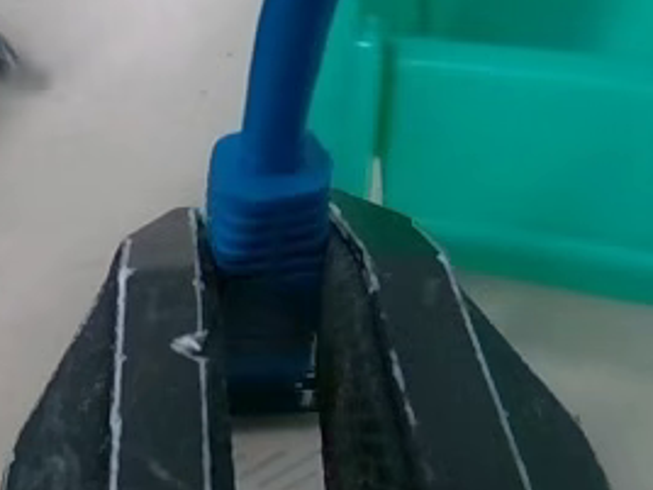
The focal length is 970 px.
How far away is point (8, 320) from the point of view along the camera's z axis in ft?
0.459

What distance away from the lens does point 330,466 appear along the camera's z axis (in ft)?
0.276

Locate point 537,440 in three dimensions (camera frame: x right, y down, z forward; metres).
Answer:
(0.013, 0.013, 0.068)

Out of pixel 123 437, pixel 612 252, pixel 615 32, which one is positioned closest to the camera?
pixel 123 437

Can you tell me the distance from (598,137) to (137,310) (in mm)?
70

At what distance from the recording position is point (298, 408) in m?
0.097

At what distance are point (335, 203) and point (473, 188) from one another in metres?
0.043

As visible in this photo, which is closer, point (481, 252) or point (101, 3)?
point (481, 252)

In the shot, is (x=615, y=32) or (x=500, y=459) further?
(x=615, y=32)

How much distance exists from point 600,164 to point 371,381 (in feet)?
0.207

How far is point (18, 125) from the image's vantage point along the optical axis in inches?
6.57

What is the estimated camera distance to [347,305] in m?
0.079

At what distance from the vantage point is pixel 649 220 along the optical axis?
0.414ft

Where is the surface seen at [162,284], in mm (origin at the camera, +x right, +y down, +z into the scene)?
(-13, 3, 75)

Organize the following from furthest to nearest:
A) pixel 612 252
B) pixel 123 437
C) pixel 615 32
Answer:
pixel 615 32 > pixel 612 252 > pixel 123 437

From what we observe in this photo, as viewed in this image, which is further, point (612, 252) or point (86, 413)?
point (612, 252)

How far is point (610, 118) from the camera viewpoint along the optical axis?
0.119 metres

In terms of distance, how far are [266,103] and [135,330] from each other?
0.067 ft

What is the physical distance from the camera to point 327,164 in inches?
3.20

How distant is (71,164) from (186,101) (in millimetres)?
24

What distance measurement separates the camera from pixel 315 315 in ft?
0.292

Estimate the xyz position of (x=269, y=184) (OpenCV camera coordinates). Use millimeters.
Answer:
(-5, -5, 79)
